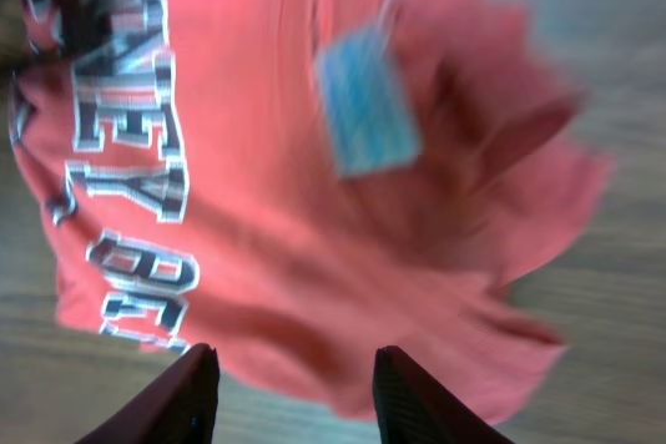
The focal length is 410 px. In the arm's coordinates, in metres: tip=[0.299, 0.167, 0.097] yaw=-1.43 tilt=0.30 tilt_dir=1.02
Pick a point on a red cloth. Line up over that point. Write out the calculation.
Red cloth: pixel (352, 236)
Going straight down, the gripper lands at: (342, 249)
Gap right in the picture ≈ 0.004 m
Gap up in the picture ≈ 0.006 m
Picture right, in the arm's axes = (cos(yaw), sin(yaw)) = (cos(-1.43), sin(-1.43)) = (0.140, -0.990)
Picture up, in the arm's axes = (-sin(yaw), cos(yaw)) = (0.990, 0.140)
Move = gap right × picture right + gap up × picture up = 0.004 × (0.140, -0.990) + 0.006 × (0.990, 0.140) = (0.006, -0.003) m
Goal = tip + move = (0.299, 0.167) + (0.006, -0.003) = (0.305, 0.164) m
Length of the move = √(0.006² + (-0.003)²) = 0.007 m
Lined up to begin with (within 0.02 m)? 0.007 < 0.02, so yes
